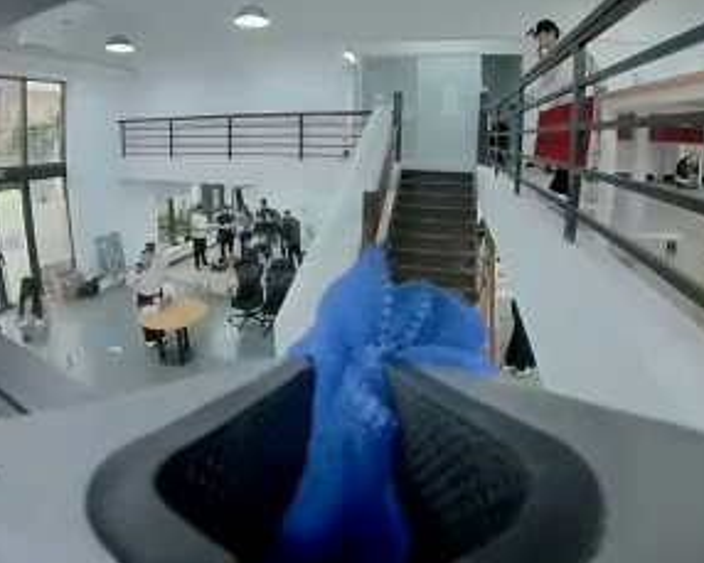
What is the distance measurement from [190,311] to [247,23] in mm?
4313

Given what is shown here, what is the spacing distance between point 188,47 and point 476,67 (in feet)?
20.270

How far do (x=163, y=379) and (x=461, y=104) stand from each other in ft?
23.570

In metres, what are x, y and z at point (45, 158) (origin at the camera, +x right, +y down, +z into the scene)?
(-6.253, -2.126, 5.948)

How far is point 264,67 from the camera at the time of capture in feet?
20.060

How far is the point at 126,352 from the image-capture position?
17.854 ft

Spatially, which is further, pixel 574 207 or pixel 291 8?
pixel 291 8

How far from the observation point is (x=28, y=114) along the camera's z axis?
17.417 feet

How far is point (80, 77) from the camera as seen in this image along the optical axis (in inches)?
233.32

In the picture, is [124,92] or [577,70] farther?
[124,92]

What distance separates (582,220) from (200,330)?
20.154 ft

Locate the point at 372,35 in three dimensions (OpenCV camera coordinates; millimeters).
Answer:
(373, -4061, 5270)

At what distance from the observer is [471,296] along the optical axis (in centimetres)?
437.2

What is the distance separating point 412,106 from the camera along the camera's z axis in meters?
7.045

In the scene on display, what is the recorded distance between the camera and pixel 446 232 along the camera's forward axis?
195.71 inches

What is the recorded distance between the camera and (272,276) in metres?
6.554

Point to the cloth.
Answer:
(358, 372)
